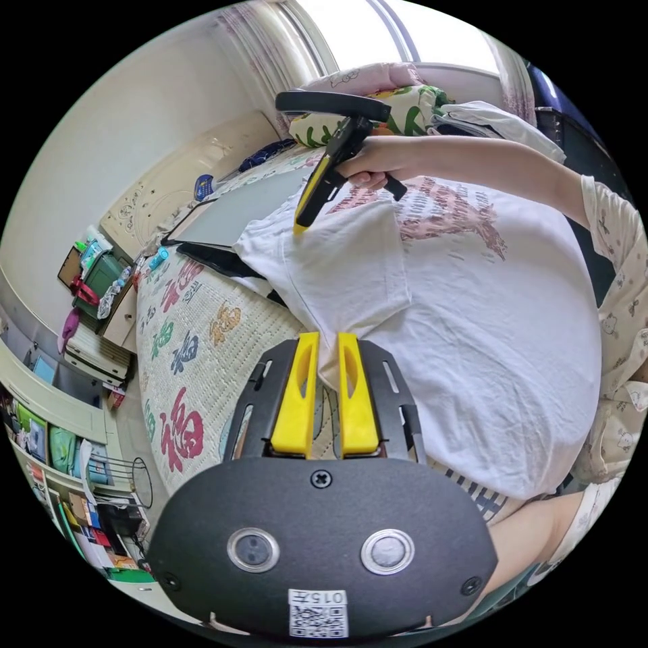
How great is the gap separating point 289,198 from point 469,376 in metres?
0.724

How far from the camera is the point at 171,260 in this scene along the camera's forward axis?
2.958 ft

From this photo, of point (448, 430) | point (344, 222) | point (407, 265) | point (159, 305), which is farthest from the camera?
point (159, 305)

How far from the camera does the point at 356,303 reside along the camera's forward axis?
0.893 feet

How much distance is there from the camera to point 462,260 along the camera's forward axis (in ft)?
0.840

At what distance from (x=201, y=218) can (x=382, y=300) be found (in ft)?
5.154

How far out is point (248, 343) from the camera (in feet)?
1.049

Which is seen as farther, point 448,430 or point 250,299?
point 250,299

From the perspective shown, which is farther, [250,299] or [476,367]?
[250,299]

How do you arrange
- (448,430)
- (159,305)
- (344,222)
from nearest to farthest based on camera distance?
(448,430) < (344,222) < (159,305)

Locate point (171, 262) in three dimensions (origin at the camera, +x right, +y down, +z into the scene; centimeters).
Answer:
(-94.5, -40.1, 87.6)

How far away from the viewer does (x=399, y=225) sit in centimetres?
33.8

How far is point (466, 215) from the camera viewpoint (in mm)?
298

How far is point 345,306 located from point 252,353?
0.174m

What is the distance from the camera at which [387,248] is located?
0.312 metres

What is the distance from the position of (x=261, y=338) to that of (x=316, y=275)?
0.145m

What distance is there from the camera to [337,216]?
393 millimetres

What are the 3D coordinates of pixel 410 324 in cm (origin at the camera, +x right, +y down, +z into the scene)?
(11.0, -0.6, 23.6)

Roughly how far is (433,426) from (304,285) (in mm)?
280

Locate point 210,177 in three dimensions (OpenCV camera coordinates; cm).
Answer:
(-153.2, -199.9, 173.4)

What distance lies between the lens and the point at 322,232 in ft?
1.226

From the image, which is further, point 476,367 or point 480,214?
point 480,214

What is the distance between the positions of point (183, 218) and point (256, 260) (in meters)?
1.994
